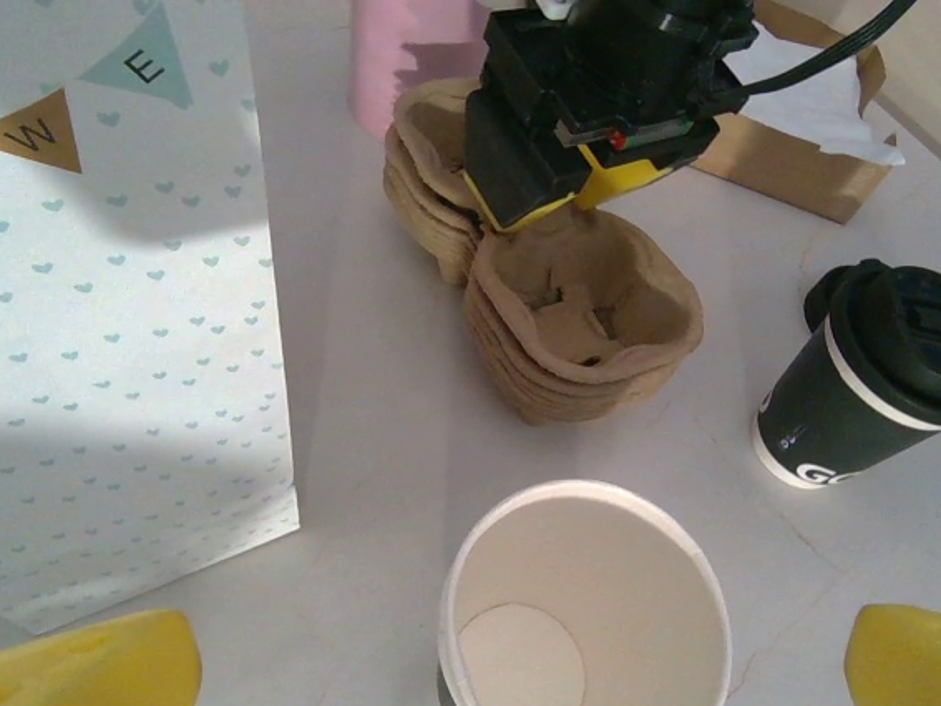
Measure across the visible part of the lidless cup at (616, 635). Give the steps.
Real size ≈ 8.7 cm
Edges: (438, 635), (729, 635)
Apparent size = 729 - 438 = 291 px
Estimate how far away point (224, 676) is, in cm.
27.0
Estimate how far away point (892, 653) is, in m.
0.083
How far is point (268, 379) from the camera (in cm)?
20.1
